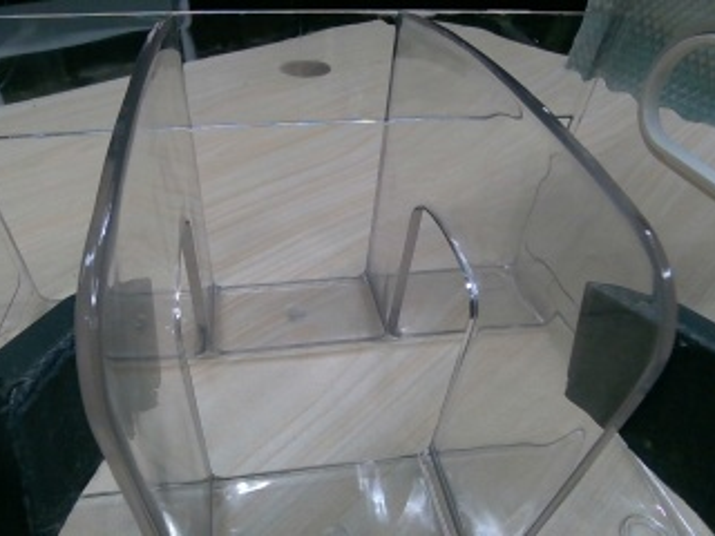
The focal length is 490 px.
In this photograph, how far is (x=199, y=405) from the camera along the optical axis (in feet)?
0.617

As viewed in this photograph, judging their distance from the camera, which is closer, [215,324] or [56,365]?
[56,365]

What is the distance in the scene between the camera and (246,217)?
0.283 metres

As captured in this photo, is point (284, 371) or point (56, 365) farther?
point (284, 371)

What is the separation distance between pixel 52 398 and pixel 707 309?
28.6 centimetres

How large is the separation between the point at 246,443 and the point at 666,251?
0.830ft

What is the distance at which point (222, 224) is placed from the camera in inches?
10.88

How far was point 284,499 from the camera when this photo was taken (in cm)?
16.4

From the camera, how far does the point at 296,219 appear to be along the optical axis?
28.5cm

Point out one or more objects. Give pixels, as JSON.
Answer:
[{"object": "curved clear divider wall", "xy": [380, 280]}]

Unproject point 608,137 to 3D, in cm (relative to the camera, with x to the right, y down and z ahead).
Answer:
(19.3, -10.1, 39.0)

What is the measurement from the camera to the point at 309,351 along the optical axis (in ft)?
0.699

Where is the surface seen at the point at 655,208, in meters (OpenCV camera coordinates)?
(0.187, -0.037, 0.320)

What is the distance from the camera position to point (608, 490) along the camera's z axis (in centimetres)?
17.8

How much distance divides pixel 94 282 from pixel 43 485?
0.093 ft

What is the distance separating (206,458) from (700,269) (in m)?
0.270

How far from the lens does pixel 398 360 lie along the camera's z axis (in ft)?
0.699

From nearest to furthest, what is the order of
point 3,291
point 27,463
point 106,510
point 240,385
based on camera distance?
1. point 27,463
2. point 106,510
3. point 240,385
4. point 3,291
